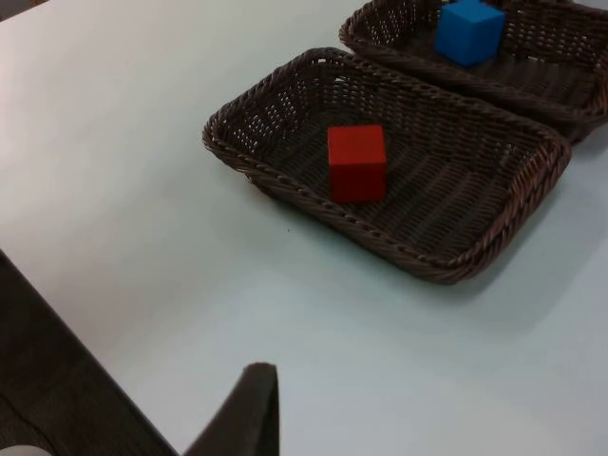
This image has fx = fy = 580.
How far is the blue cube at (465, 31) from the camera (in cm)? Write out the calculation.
Actual size ≈ 6.8 cm
Edges: (438, 25), (499, 40)
Size in the image = √((499 - 438)² + (40 - 25)²) = 63 px
Depth = focal length · actual size / size in the image = 580 · 6.8 / 63 = 62.6 cm
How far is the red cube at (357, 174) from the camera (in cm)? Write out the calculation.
Actual size ≈ 6.7 cm
Edges: (355, 126), (359, 201)
Size in the image = √((359 - 355)² + (201 - 126)²) = 75 px
Depth = focal length · actual size / size in the image = 580 · 6.7 / 75 = 51.8 cm
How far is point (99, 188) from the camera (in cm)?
58.7
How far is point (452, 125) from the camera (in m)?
0.55
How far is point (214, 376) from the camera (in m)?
0.44
